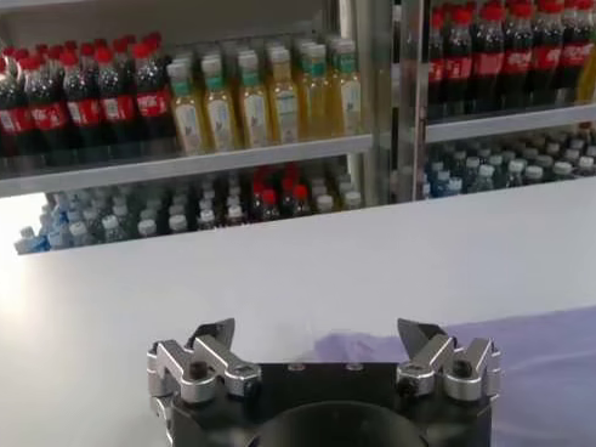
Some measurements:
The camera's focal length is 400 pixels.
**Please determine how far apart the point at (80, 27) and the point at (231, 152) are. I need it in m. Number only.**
0.581

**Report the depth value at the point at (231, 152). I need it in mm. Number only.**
885

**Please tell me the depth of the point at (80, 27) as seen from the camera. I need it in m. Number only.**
1.048

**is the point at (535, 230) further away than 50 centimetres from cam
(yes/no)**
no

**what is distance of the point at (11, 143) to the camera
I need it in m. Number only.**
0.835

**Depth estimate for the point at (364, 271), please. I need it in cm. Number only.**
31.9

